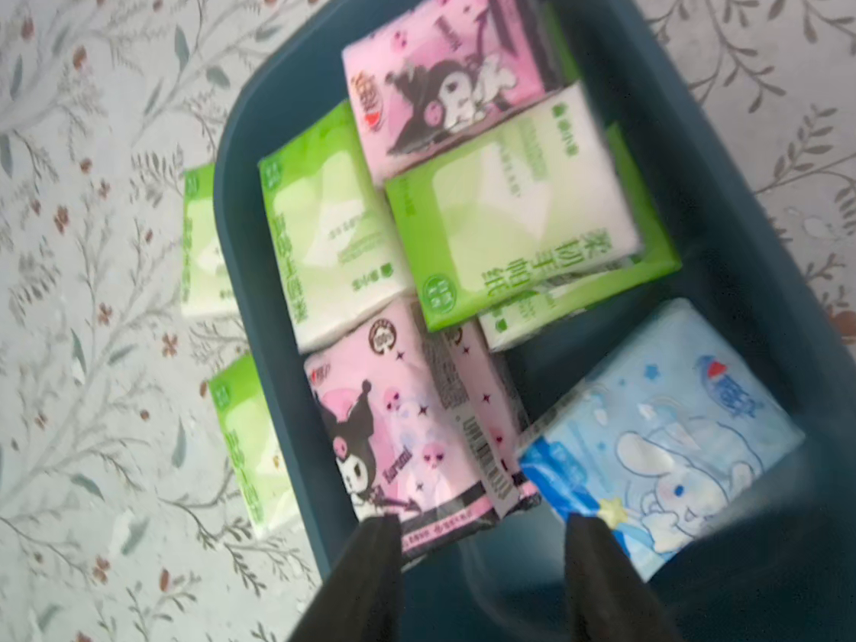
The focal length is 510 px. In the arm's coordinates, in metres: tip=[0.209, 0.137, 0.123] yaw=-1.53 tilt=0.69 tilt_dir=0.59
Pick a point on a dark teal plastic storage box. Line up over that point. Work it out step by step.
Dark teal plastic storage box: at (786, 600)
Where the gripper would land: (556, 474)
Gap right in the image ~ 0.059 m
Gap up in the image ~ -0.042 m
Image right, in the arm's axes = (cos(yaw), sin(yaw)) = (cos(-1.53), sin(-1.53)) = (0.041, -0.999)
Image up, in the arm's axes = (-sin(yaw), cos(yaw)) = (0.999, 0.041)
Move = gap right * image right + gap up * image up = 0.059 * (0.041, -0.999) + (-0.042) * (0.999, 0.041) = (-0.040, -0.061) m
Goal = tip + move = (0.209, 0.137) + (-0.040, -0.061) = (0.169, 0.076) m
Length of the move = sqrt((-0.040)**2 + (-0.061)**2) = 0.073 m
Lined up to begin with (within 0.02 m)? 0.073 >= 0.02, so no
